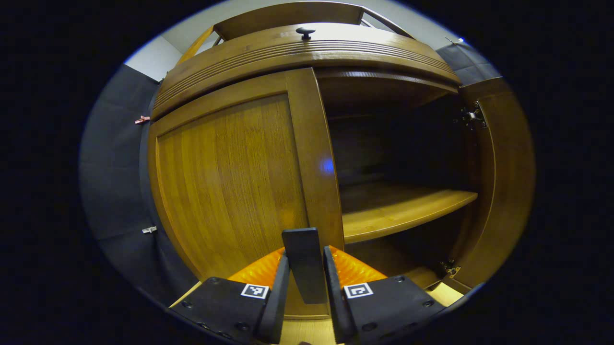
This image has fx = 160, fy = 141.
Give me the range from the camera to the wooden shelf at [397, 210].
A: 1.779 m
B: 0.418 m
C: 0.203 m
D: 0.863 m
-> C
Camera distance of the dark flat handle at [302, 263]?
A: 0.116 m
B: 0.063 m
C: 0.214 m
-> A
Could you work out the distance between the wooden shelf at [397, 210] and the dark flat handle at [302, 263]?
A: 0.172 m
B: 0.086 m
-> A
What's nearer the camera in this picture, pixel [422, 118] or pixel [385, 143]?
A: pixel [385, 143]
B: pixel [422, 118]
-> B
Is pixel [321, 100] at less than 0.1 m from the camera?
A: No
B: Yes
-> A
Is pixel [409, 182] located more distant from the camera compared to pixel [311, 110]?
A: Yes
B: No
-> A
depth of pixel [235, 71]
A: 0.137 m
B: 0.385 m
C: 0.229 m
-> A
